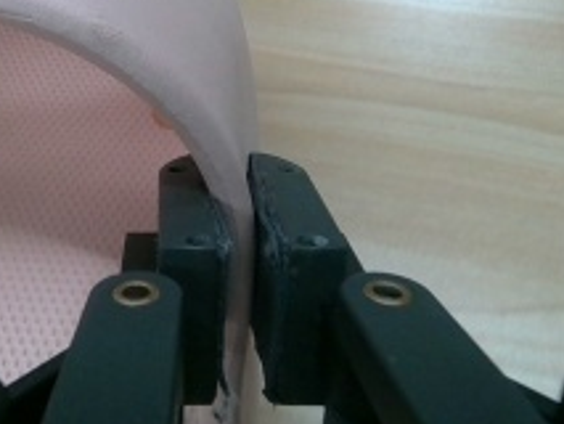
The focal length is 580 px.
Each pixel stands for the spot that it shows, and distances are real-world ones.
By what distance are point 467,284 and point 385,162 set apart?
0.047 metres

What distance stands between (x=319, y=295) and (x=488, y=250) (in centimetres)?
13.0

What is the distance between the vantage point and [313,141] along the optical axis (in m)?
0.208

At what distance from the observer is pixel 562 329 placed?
0.183 m

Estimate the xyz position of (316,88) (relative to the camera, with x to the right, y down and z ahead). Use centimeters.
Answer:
(1.2, -4.6, 21.7)

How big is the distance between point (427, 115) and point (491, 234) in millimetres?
46

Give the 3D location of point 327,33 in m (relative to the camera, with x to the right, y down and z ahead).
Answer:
(0.017, -0.070, 0.226)

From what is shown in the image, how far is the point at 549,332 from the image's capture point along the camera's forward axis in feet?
0.599

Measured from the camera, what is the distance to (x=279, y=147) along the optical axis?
20.8cm

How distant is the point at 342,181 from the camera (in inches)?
7.94

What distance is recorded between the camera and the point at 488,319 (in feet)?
0.603

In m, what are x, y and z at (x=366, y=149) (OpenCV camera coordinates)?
(0.028, -0.022, 0.206)

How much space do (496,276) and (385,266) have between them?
3.2 centimetres

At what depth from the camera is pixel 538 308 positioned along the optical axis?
0.185 meters

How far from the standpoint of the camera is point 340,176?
0.663ft

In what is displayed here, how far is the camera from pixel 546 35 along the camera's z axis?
0.734 ft
